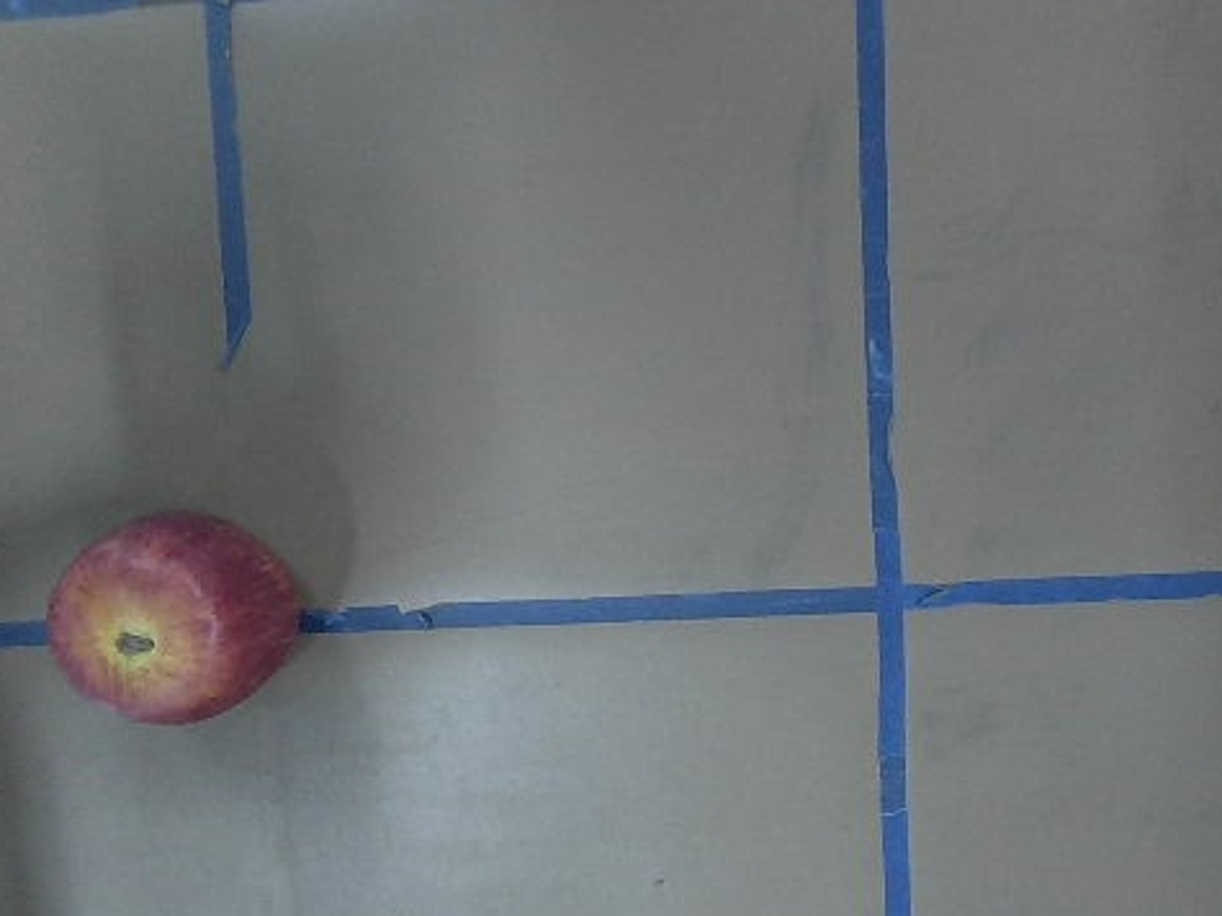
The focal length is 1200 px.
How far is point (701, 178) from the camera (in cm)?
44.3
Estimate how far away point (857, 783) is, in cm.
46.4
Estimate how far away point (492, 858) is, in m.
0.47
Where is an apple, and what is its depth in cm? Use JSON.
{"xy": [173, 613], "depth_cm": 41.2}
